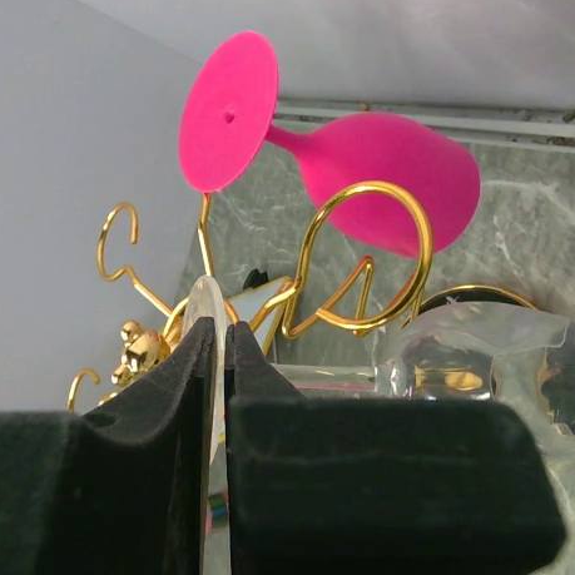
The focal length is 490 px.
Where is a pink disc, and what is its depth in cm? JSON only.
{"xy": [229, 108], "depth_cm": 22.5}
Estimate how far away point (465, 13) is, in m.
0.329
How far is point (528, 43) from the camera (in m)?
0.340
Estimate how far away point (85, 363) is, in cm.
74.6
